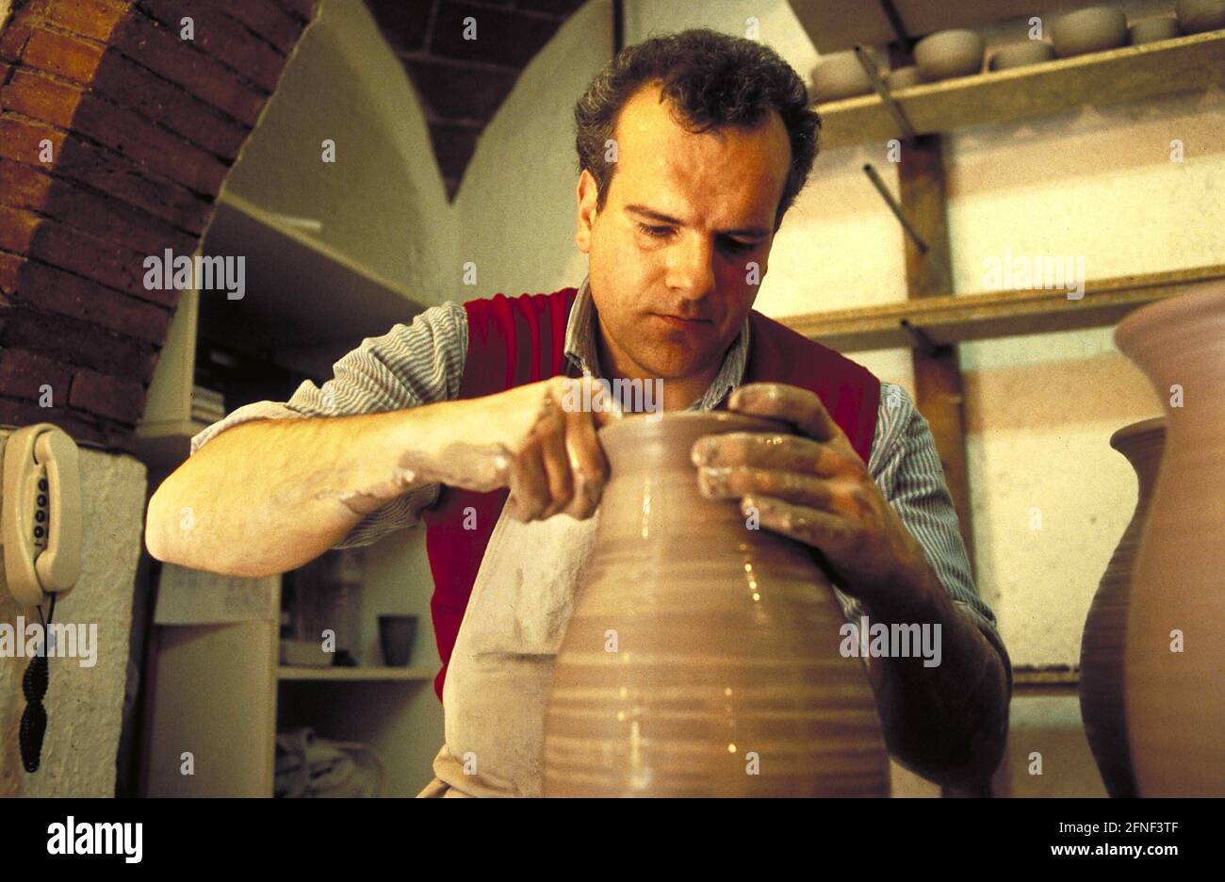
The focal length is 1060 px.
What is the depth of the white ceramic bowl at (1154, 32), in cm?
245.9
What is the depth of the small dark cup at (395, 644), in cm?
301.8
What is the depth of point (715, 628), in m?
0.647
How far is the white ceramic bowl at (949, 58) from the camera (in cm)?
260.7
